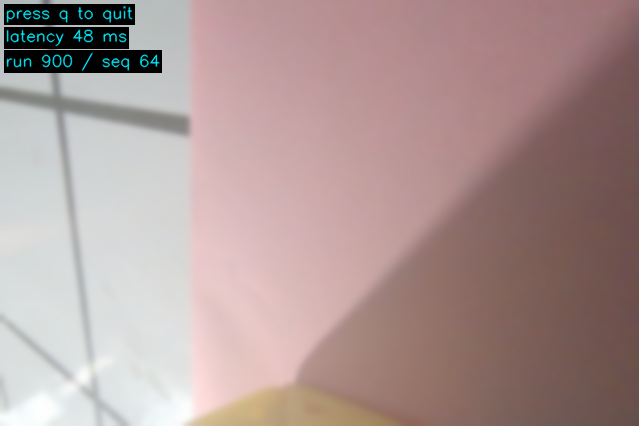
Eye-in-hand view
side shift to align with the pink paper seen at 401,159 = Right: 1.6 cm
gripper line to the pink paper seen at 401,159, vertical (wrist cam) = Up: 5.4 cm
